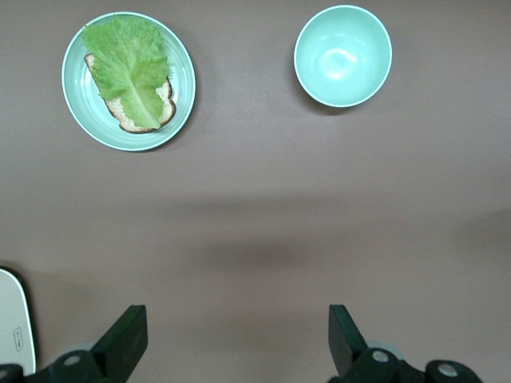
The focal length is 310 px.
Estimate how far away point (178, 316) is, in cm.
55.0
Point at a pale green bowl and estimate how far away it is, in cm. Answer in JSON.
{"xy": [343, 48], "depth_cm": 45.9}
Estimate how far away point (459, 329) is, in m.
0.552
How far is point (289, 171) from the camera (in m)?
0.505
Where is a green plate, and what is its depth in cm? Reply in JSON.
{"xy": [88, 107], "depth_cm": 47.6}
